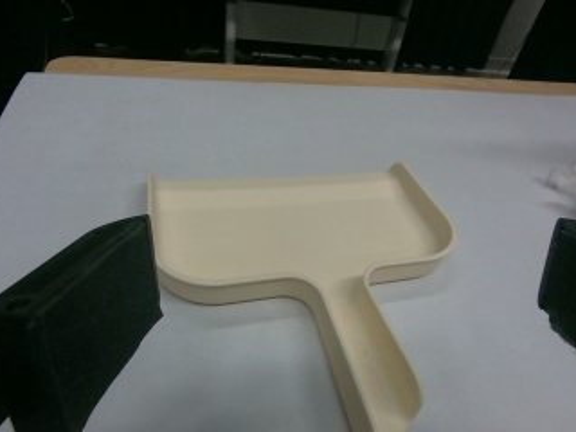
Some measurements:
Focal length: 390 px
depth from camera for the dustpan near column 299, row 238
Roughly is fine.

23 centimeters

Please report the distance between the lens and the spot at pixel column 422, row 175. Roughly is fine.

31 centimeters

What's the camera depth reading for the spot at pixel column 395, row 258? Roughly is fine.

23 centimeters

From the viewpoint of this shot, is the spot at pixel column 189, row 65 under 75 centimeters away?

yes

